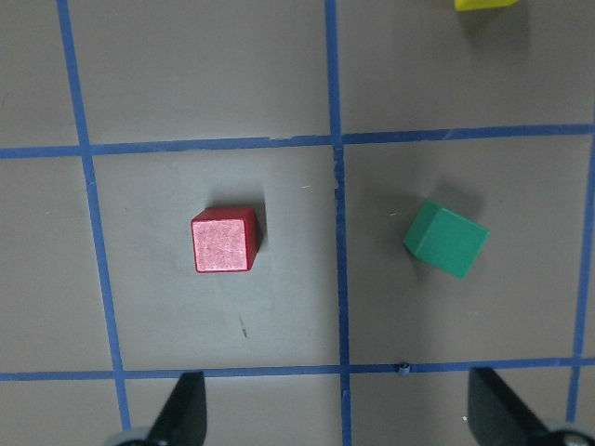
(1) In three-dimensional space, how far apart are the point at (12, 267) and the point at (41, 352)?
Solution: 9.7 centimeters
(2) Depth of the point at (218, 204) from the viewer?
Solution: 41.9 centimeters
(3) Give me the range from the camera to the point at (289, 211).
Solution: 42.0 centimeters
(4) How far does the point at (41, 352) lie from the point of view of this shot?
Solution: 45.7 centimeters
(5) Find the distance between the point at (12, 267) and the camera.
Solution: 43.6 centimeters
(6) how far away is the point at (6, 168) from the camera in this shot
Solution: 41.4 centimeters
(7) How far does the camera sit from the point at (392, 124)?
Solution: 40.0 centimeters
(8) Say how far the point at (392, 124) is from the point at (289, 211).
Solution: 12.6 centimeters
